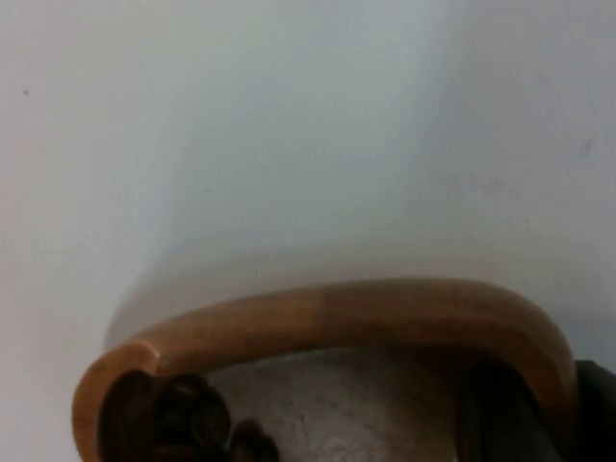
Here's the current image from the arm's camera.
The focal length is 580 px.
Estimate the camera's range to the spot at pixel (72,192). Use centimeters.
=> Around 12.8cm.
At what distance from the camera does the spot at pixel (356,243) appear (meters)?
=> Around 0.125m.
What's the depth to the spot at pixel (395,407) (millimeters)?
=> Around 125mm.
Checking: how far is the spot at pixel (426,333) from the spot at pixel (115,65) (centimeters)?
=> Around 8.4cm.
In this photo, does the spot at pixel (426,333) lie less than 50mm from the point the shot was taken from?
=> Nope.
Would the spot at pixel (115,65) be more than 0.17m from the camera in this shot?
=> Nope.
